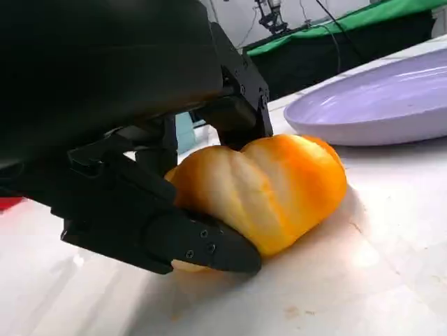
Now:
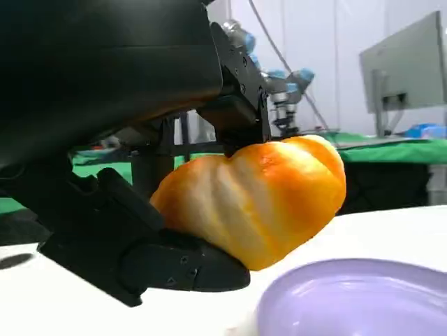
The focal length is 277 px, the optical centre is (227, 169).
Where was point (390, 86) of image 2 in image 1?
out of view
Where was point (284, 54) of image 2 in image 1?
out of view
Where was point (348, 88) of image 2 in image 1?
out of view
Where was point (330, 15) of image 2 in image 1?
out of view
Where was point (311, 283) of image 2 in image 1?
[327, 100]
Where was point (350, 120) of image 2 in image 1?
[339, 2]
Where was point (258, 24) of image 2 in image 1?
out of view
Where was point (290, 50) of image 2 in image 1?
out of view
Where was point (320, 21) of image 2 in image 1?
out of view
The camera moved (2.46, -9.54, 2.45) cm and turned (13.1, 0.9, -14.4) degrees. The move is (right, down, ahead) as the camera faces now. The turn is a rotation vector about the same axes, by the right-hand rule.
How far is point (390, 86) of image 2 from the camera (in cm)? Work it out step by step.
In image 1: out of view, so can't triangulate
Depth ≈ 133.2 cm
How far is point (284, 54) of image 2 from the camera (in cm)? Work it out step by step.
In image 1: out of view, so can't triangulate
Depth ≈ 172.2 cm
